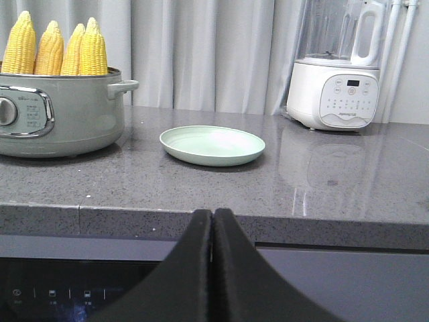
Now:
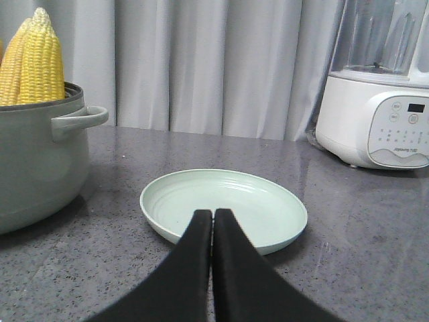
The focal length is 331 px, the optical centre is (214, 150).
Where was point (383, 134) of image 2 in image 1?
[330, 103]
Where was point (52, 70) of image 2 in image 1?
[101, 57]
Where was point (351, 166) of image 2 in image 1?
[311, 129]
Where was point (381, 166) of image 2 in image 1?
[330, 127]
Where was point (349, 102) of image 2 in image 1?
[307, 81]
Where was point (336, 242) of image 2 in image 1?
[285, 163]
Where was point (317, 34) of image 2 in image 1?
[286, 31]
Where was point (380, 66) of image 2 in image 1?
[331, 54]
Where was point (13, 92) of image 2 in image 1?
[75, 73]
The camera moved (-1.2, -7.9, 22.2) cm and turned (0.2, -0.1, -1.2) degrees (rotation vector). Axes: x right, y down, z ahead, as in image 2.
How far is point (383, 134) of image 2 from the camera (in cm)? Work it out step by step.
Same point in image 1: (330, 103)
Lens distortion: small
Without the rotation = (330, 103) rotated by (-0.2, 0.1, 1.2) degrees = (332, 107)
Shift in x = 332 − 383 = -51 px
Pixels from centre = 332 − 214 = 118 px
Depth = (focal length × move right − pixels from centre × move ahead) / shift = (331 × (-1.2) − 118 × 22.2) / (-51) = (-397.2 − 2619.6) / (-51) = -3016.8 / (-51) = 59.2 cm
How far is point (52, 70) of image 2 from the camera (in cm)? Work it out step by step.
Same point in image 1: (101, 57)
Lens distortion: small
Without the rotation = (101, 57) rotated by (-0.2, 0.1, 1.2) degrees = (104, 56)
Shift in x = 104 − 52 = 52 px
Pixels from centre = 104 − 214 = -110 px
Depth = (focal length × move right − pixels from centre × move ahead) / shift = (331 × (-1.2) − (-110) × 22.2) / 52 = (-397.2 − (-2442)) / 52 = 2044.8 / 52 = 39.3 cm
